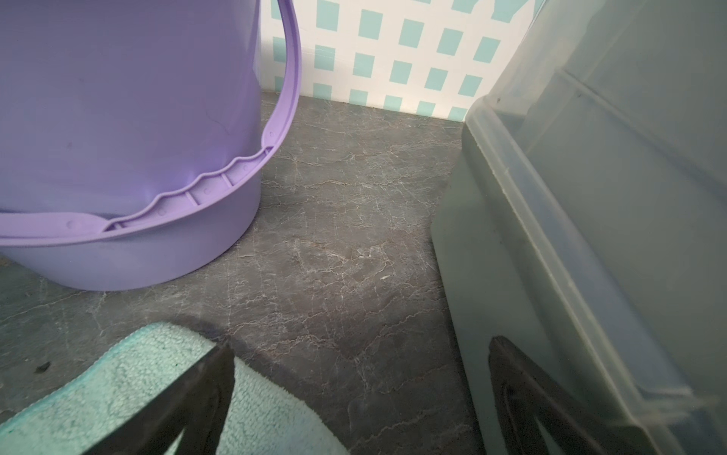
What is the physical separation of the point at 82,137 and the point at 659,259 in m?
0.20

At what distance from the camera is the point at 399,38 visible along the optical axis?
0.39 m

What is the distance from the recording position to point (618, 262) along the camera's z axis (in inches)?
3.41

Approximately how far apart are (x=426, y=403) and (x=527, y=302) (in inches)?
3.79

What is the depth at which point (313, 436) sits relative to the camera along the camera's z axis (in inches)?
5.37

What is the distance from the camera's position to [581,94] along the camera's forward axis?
0.11 meters

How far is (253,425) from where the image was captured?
13.7cm

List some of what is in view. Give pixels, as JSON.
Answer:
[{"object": "clear plastic box", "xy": [590, 236]}]

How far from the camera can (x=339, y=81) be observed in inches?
16.78

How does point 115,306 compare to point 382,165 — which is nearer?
point 115,306

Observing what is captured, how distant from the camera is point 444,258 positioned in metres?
0.21

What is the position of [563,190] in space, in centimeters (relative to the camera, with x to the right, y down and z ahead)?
(8.9, -1.3, 11.0)

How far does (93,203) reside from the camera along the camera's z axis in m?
0.12

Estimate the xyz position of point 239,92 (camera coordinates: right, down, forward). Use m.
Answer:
(-0.064, -0.065, 0.137)

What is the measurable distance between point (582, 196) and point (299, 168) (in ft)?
0.83

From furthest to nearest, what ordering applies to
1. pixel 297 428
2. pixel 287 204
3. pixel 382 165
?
1. pixel 382 165
2. pixel 287 204
3. pixel 297 428

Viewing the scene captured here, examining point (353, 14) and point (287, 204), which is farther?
point (353, 14)

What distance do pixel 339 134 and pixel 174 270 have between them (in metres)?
0.25
